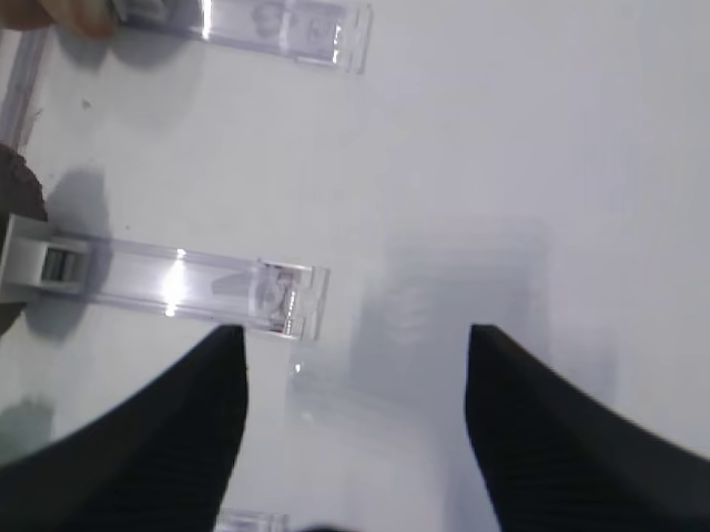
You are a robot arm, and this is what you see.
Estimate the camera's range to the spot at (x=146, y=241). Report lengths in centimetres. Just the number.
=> 28
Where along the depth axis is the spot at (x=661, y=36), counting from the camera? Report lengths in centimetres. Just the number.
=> 31
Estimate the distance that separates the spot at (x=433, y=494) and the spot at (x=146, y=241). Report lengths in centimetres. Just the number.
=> 19
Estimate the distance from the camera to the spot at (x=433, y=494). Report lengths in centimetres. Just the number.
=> 28
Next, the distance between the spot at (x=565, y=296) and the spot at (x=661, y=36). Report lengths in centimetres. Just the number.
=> 16
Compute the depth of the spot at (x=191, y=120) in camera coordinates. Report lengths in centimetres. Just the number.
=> 28
